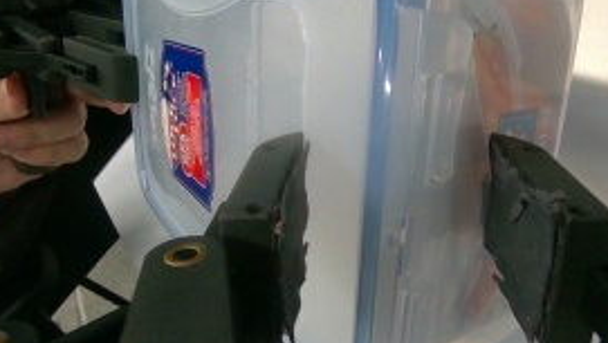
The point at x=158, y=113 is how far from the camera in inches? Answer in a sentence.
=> The depth is 9.1 inches.
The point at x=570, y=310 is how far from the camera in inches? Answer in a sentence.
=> The depth is 3.0 inches.
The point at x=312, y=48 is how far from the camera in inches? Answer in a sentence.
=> The depth is 4.1 inches.
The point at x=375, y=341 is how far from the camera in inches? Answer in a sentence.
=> The depth is 3.8 inches.
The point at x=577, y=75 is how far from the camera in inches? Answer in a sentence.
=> The depth is 9.6 inches.
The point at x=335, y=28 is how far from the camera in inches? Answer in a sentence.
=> The depth is 3.7 inches.
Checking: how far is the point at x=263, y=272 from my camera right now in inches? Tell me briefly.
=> Depth: 3.0 inches.
